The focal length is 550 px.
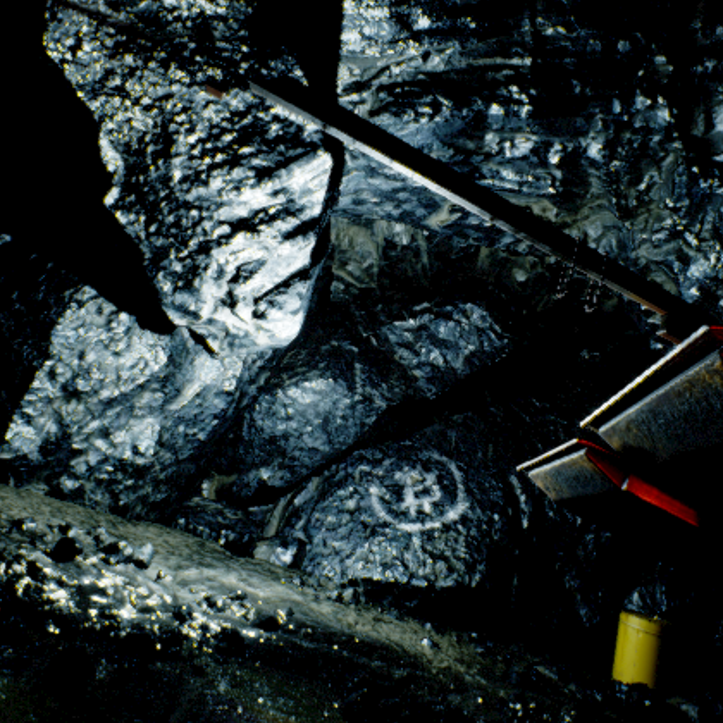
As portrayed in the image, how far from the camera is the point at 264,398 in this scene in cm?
1069

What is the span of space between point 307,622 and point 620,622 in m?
5.69

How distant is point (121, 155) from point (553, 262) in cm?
671

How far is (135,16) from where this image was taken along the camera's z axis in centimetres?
336

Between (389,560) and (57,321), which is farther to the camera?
(389,560)

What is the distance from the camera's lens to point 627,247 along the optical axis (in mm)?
7110

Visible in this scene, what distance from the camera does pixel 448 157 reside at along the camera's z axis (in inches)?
248

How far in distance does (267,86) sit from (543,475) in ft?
12.3

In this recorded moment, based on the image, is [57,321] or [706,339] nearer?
[706,339]

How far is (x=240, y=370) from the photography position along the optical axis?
32.7ft

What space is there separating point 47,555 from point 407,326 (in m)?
7.56

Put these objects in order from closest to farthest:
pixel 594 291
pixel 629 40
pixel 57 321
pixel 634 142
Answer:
pixel 629 40, pixel 634 142, pixel 57 321, pixel 594 291

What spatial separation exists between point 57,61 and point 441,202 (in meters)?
5.18

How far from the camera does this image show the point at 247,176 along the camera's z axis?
4821 mm

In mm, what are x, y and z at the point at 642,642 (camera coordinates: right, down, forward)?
(4516, 4462, 8797)

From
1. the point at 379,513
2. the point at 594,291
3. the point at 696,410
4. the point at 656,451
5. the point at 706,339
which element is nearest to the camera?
the point at 706,339

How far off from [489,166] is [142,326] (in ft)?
18.3

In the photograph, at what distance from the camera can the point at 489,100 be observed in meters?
5.45

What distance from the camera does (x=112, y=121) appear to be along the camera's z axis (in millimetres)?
4044

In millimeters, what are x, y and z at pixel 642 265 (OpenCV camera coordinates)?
(3808, -1295, 7045)

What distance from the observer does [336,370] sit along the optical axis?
10.8 m

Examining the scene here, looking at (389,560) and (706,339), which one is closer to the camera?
(706,339)

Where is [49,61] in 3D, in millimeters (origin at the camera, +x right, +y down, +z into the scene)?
(-1925, -1875, 3466)
